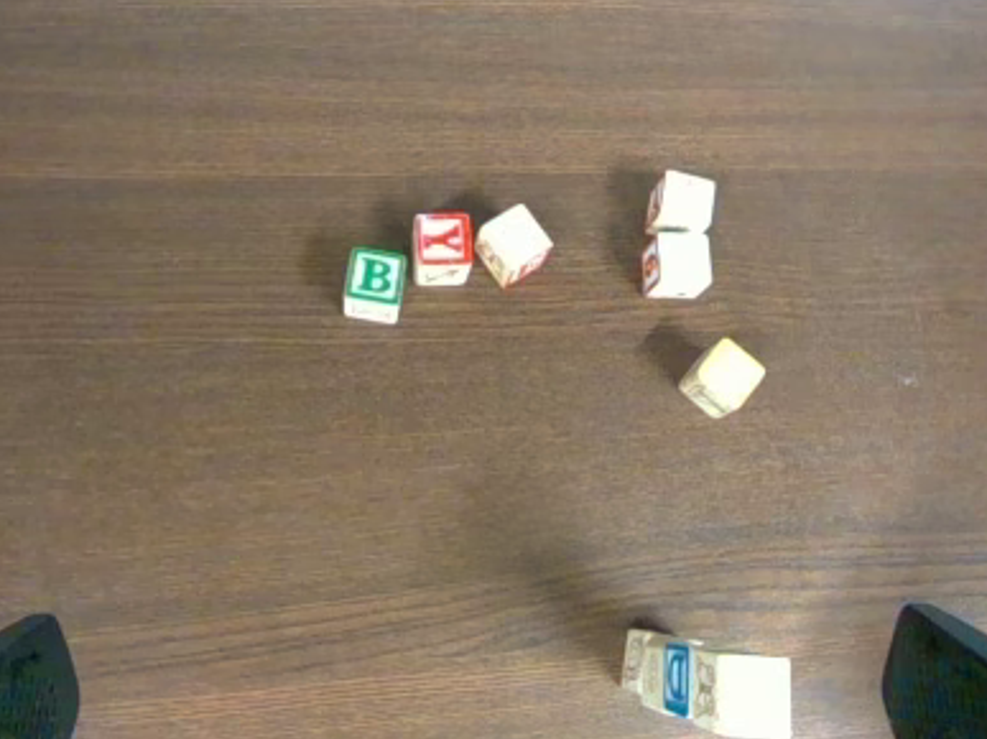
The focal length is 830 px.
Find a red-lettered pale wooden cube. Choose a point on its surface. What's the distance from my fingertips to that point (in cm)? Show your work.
Where the fingertips would meet: at (479, 656), depth ≈ 9.5 cm
Red-lettered pale wooden cube: at (442, 230), depth ≈ 45.6 cm
Ahead = object depth − fingertip depth = 45.6 − 9.5 = 36.1 cm
Right of the fingertips ≈ -2.4 cm
Down from the fingertips ≈ -10.7 cm
Total distance = √(ahead² + right² + down²) = √(36.1² + (-2.4)² + (-10.7)²) = 37.7 cm
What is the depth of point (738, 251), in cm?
51.9
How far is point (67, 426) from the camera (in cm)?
42.6
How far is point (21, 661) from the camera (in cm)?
8.4
